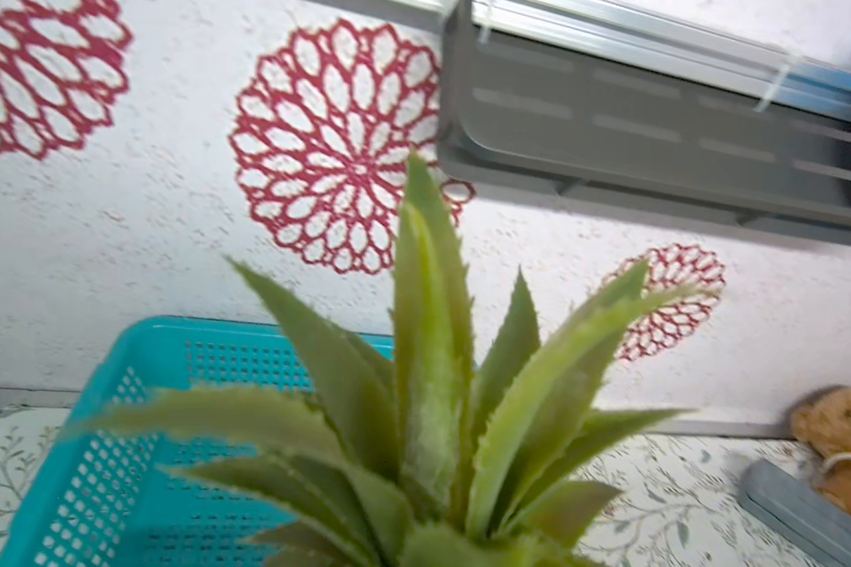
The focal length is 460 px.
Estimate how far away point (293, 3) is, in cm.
30.7
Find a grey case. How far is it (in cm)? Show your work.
Position in the image: (779, 499)
Endpoints: (805, 551), (836, 507)
Size in the image = √((836 − 805)² + (551 − 507)²) = 54 px
True size ≈ 6.5 cm
Depth = focal length × true size ÷ size in the image = 460 × 6.5 ÷ 54 = 55.4 cm
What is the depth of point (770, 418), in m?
0.73
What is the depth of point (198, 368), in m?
0.46
